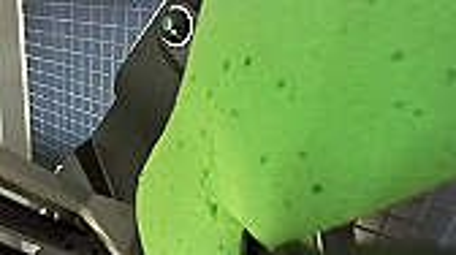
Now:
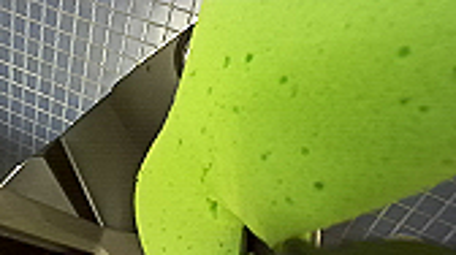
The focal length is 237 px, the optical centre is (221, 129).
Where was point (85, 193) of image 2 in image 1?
[109, 179]
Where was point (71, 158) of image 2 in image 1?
[98, 147]
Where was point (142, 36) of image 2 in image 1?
hidden
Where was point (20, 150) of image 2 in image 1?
hidden
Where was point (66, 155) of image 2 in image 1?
[94, 146]
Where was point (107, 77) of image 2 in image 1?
hidden
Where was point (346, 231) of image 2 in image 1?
[405, 225]
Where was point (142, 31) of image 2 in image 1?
hidden
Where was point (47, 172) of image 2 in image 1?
[79, 160]
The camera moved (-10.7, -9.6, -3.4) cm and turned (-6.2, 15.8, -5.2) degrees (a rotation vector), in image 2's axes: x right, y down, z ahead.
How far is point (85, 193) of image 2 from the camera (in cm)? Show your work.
In image 1: (109, 179)
Lens distortion: small
Corrected for the turn = (109, 179) rotated by (6.2, -15.8, 5.2) degrees = (13, 144)
Parallax in x = 13 − 85 = -72 px
Pixels from centre = 13 − 221 = -208 px
Depth = (focal length × move right − pixels from centre × move ahead) / parallax = (237 × (-10.7) − (-208) × (-3.4)) / (-72) = (-2535.9 − 707.2) / (-72) = -3243.1 / (-72) = 45.0 cm
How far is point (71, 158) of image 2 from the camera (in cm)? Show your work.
In image 1: (98, 147)
Lens distortion: small
Corrected for the turn = (98, 147) rotated by (6.2, -15.8, 5.2) degrees = (-2, 105)
Parallax in x = -2 − 71 = -73 px
Pixels from centre = -2 − 221 = -223 px
Depth = (focal length × move right − pixels from centre × move ahead) / parallax = (237 × (-10.7) − (-223) × (-3.4)) / (-73) = (-2535.9 − 758.2) / (-73) = -3294.1 / (-73) = 45.1 cm
